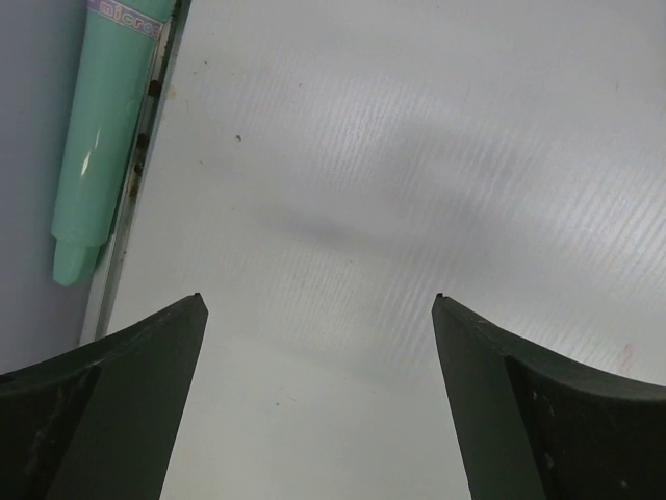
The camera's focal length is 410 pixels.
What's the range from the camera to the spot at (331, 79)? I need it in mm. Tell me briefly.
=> The depth is 217 millimeters.
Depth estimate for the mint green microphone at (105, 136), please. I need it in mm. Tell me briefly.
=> Roughly 233 millimeters from the viewpoint.
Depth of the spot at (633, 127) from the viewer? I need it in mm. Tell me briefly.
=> 203 millimeters from the camera.
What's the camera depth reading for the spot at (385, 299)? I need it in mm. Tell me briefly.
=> That's 241 millimeters.
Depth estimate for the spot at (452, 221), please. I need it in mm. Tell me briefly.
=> It's 225 millimeters away.
